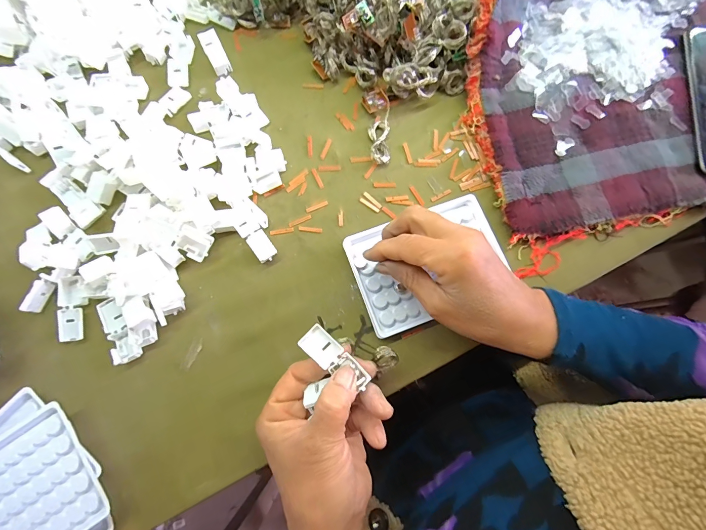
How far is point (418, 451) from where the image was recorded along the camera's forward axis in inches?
14.59

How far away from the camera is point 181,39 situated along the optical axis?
36.6cm

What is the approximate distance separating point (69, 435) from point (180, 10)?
0.416 metres

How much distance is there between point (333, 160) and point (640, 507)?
332 millimetres

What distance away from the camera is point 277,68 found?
36.8cm

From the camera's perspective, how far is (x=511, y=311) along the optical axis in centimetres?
23.1

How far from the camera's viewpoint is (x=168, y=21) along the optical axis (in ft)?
1.210

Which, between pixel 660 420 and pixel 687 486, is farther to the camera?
pixel 660 420

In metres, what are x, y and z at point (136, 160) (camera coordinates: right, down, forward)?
(-0.195, -0.094, 0.312)

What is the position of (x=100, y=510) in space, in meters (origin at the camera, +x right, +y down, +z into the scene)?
(-0.181, 0.177, 0.242)

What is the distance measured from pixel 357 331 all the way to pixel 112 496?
0.229 metres

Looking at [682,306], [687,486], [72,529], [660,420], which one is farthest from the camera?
[682,306]

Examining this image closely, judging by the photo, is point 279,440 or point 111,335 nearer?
point 279,440

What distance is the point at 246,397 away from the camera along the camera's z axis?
28.5 centimetres

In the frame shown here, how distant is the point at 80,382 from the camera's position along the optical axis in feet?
0.919

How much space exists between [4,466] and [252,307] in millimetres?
210

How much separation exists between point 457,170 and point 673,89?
22.9cm

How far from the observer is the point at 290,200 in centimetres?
33.0

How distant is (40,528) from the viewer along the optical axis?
0.788 feet

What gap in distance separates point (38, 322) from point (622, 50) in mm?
603

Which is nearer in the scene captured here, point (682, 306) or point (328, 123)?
point (328, 123)

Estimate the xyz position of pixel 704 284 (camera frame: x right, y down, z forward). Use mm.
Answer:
(682, 38, 666)

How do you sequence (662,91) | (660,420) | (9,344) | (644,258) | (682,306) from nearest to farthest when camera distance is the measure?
(660,420), (9,344), (662,91), (682,306), (644,258)
